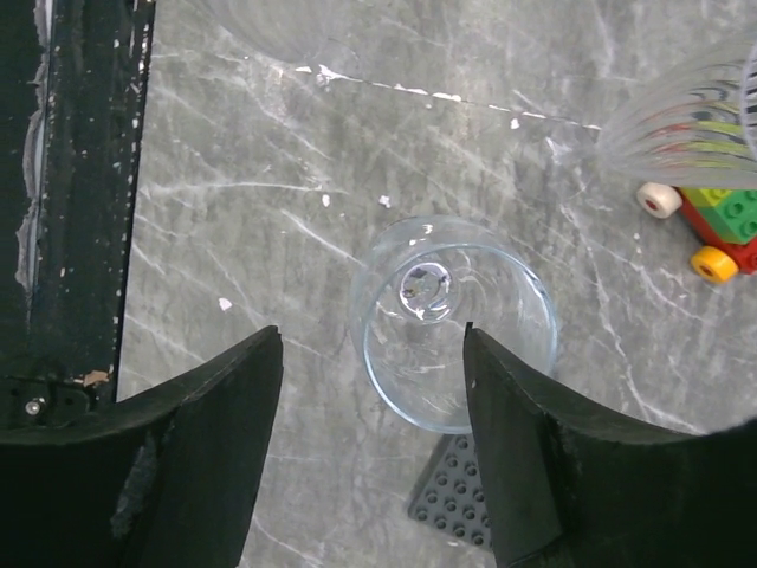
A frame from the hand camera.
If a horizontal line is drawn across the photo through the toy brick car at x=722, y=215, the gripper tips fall below it.
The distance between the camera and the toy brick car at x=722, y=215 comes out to 29.0 centimeters.
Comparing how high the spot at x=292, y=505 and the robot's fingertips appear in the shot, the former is lower.
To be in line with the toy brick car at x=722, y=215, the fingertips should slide 21.5 centimeters to the right.
